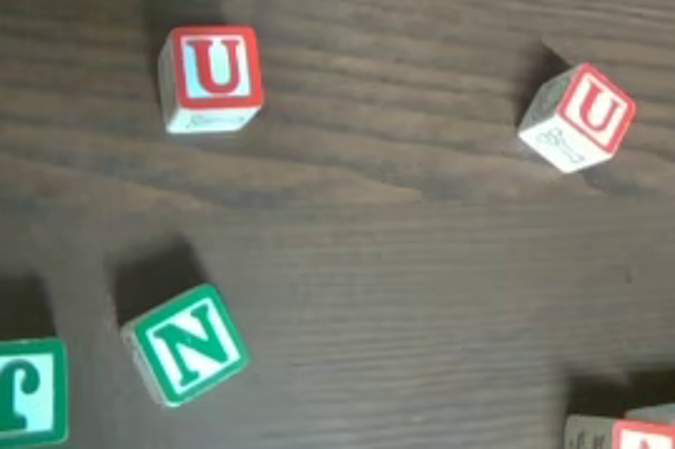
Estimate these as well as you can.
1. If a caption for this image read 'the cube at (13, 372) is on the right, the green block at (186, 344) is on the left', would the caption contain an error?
yes
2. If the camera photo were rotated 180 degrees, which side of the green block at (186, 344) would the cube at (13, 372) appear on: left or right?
right
